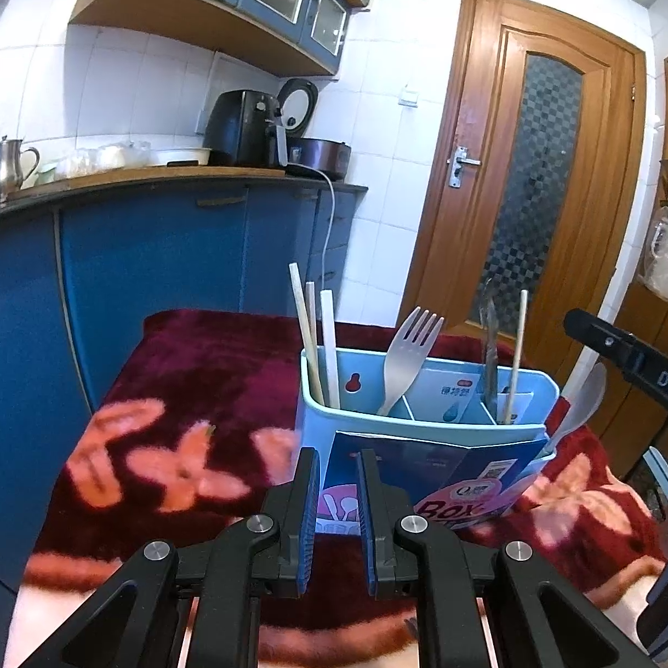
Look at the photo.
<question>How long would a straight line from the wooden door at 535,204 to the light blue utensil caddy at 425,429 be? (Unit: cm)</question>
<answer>Approx. 136.7 cm</answer>
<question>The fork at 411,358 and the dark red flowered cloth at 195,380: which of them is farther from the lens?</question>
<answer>The dark red flowered cloth</answer>
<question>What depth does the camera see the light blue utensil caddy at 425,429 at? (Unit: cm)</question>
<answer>Approx. 15.9 cm</answer>
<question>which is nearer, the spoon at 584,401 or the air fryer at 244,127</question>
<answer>The spoon</answer>
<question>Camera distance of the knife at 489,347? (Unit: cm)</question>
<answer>Approx. 21.0 cm</answer>
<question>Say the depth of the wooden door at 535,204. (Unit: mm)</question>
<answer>Approx. 1075 mm</answer>
